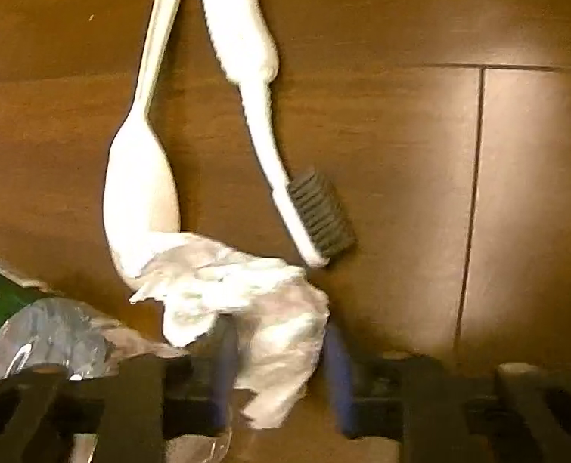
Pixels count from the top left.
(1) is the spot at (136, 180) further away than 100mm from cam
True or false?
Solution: True
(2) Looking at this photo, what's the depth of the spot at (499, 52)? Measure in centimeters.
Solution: 17.3
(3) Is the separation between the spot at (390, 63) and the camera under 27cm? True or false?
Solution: True
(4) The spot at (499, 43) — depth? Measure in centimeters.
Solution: 17.3
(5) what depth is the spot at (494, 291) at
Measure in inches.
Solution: 6.3
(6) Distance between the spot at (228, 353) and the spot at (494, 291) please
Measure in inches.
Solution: 3.3
